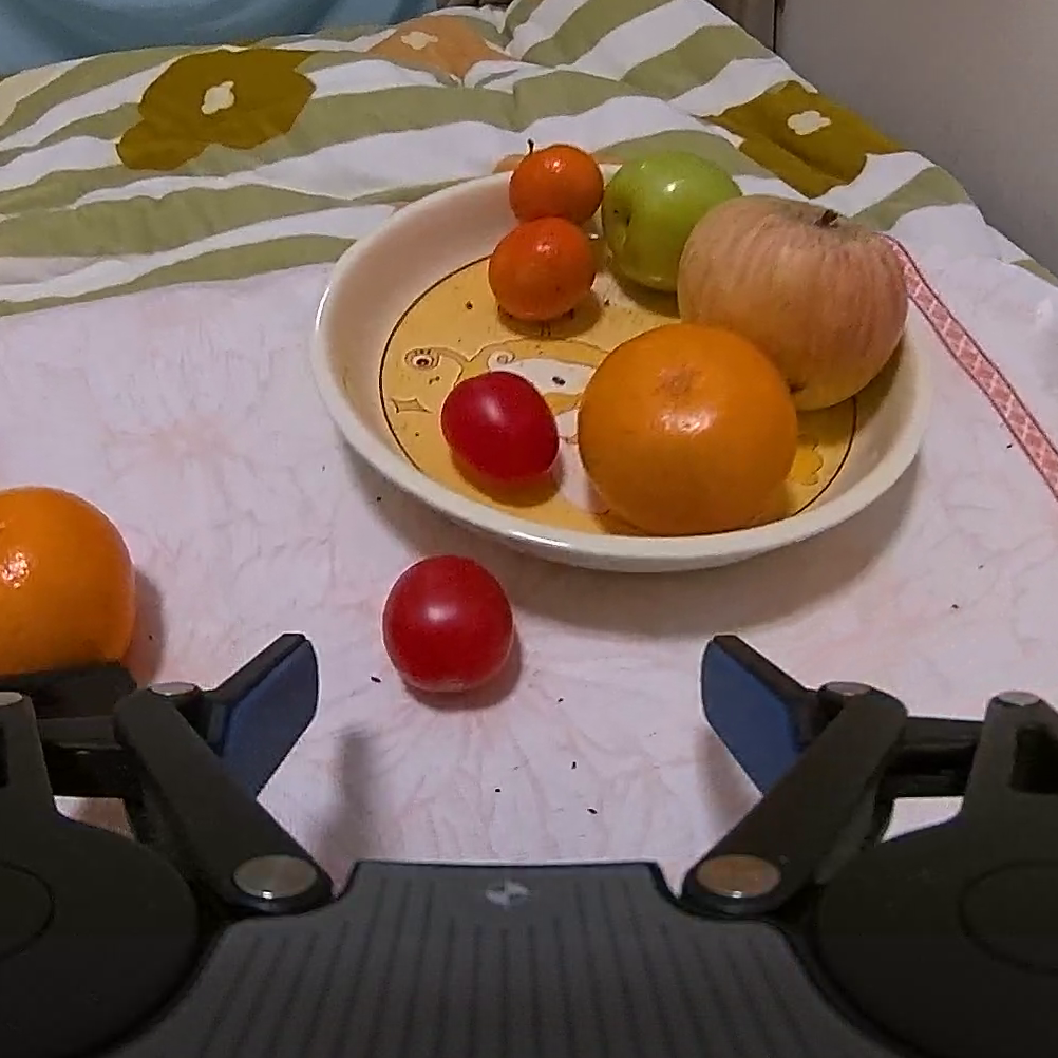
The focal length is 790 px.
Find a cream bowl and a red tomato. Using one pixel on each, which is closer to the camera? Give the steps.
Cream bowl: at (345, 404), depth ~ 20.9 cm
Red tomato: at (448, 623), depth ~ 17.7 cm
Compare the depths: 17.7 < 20.9
Answer: red tomato
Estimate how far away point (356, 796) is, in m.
0.170
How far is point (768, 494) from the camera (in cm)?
19.1
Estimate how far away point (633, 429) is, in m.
0.191
